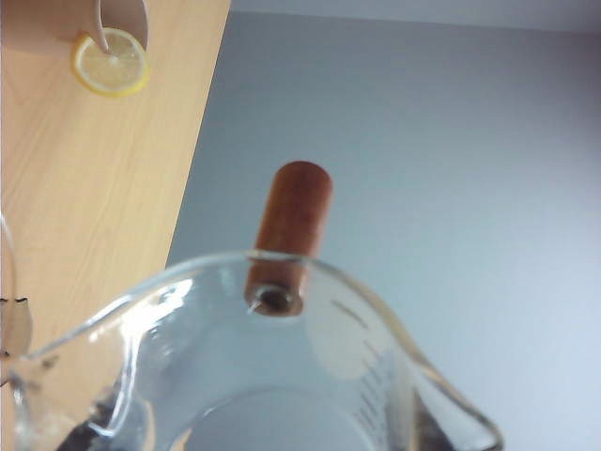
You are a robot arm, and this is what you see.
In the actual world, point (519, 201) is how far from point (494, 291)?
About 1.3 feet
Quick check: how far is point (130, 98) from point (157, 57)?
About 0.3 feet
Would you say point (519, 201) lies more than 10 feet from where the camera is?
No
